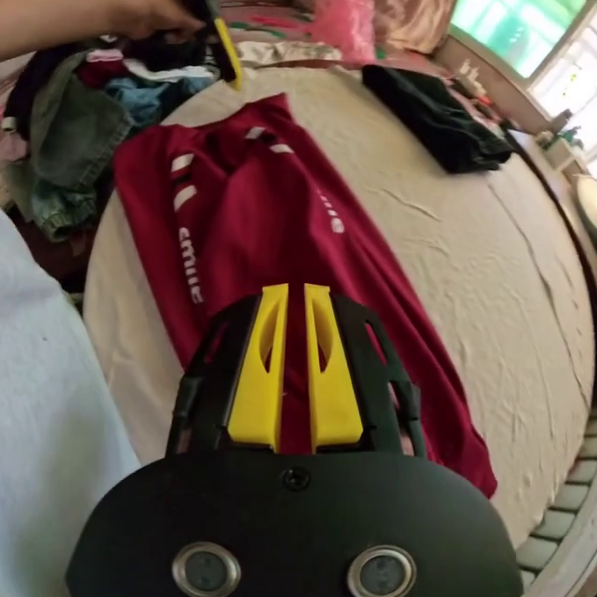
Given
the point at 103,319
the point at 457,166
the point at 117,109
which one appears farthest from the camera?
the point at 457,166

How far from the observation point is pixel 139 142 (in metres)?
0.242

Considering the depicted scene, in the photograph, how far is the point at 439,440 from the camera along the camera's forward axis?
0.741 ft

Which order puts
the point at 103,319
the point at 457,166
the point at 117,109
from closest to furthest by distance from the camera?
the point at 103,319 < the point at 117,109 < the point at 457,166

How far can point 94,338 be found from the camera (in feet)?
0.637

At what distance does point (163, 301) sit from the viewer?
21.6 cm

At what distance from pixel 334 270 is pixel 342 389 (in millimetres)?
172

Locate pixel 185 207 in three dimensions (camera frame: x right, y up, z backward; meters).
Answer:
(-0.121, 0.097, -0.238)

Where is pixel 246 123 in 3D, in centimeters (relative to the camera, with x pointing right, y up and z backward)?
(-7.1, 24.3, -28.7)

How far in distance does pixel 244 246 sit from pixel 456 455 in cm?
33.5

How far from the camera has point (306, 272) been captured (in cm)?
23.6

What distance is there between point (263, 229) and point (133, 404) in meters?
0.215

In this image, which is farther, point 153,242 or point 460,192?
point 460,192

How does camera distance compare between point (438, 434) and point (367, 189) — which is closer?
point (438, 434)

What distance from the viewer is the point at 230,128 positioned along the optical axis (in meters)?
0.272

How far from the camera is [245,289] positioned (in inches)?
8.98

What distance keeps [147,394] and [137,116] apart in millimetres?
420

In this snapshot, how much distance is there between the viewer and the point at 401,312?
0.256 m

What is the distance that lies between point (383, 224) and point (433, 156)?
0.239 meters

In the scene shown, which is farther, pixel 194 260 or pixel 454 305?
pixel 454 305

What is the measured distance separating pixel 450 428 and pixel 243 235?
31.6 cm

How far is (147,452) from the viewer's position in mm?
172

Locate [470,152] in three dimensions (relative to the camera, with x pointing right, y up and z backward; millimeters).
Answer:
(311, 257, -330)
